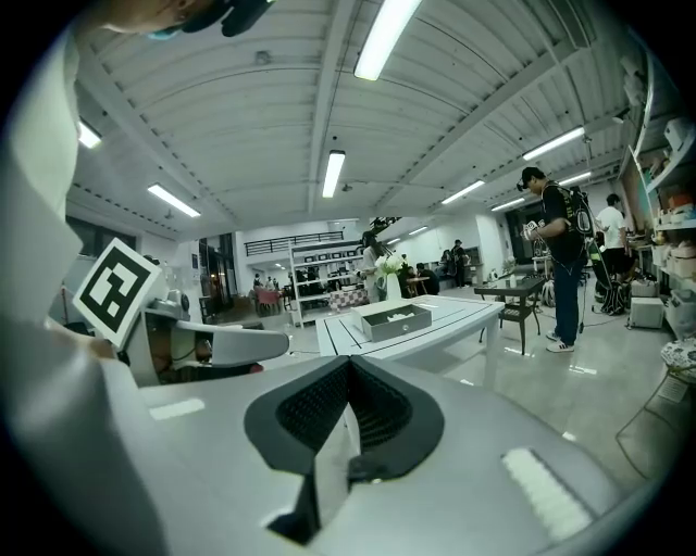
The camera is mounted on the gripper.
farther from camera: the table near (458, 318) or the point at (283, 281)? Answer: The point at (283, 281).
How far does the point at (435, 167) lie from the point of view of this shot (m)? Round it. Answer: 2.55 meters.
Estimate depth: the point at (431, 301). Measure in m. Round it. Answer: 0.91 meters.
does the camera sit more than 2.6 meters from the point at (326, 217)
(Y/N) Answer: Y.
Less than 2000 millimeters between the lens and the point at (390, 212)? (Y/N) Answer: N.
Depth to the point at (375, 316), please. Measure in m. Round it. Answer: 0.64 meters.
